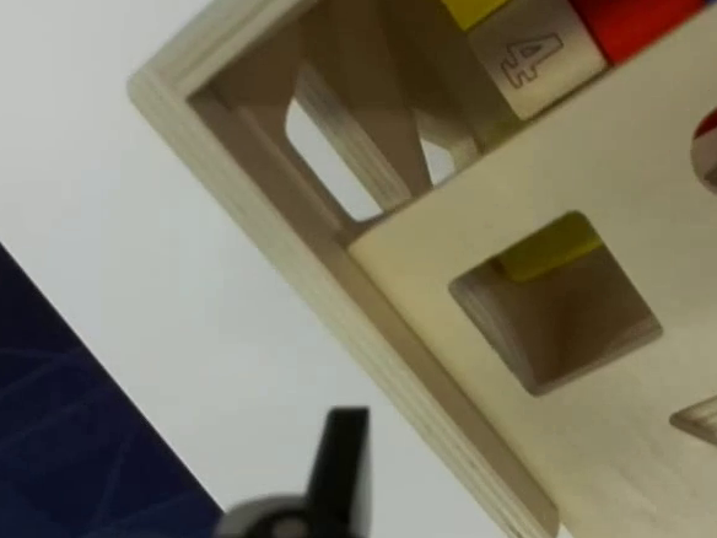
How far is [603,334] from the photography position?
8.18 inches

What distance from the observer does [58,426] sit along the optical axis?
1.487m

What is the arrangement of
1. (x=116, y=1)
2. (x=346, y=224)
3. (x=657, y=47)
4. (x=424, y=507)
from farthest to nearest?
1. (x=424, y=507)
2. (x=116, y=1)
3. (x=346, y=224)
4. (x=657, y=47)

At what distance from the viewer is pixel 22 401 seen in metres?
1.479

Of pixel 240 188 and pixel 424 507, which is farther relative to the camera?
pixel 424 507

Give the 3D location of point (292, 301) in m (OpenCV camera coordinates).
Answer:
(-0.025, 0.013, 0.351)

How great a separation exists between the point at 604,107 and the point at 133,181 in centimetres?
21.8

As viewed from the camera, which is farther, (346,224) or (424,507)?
(424,507)

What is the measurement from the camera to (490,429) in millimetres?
208

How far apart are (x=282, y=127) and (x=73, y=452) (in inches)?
56.14

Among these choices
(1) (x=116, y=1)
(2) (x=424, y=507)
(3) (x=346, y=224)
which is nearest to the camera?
(3) (x=346, y=224)

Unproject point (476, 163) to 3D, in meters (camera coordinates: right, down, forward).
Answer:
(0.024, -0.021, 0.181)

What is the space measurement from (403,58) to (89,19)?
0.121m

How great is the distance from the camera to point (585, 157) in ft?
0.575

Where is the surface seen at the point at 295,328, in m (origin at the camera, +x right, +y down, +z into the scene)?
(-0.024, 0.024, 0.357)

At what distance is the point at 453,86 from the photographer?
272 millimetres

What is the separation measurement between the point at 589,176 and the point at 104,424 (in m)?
1.379

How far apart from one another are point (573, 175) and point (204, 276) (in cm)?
20.8

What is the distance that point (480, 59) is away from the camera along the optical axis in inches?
10.37

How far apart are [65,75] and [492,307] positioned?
19.9cm

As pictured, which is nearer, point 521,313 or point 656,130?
point 656,130

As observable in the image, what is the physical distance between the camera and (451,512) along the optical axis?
378mm

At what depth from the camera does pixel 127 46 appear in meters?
0.320
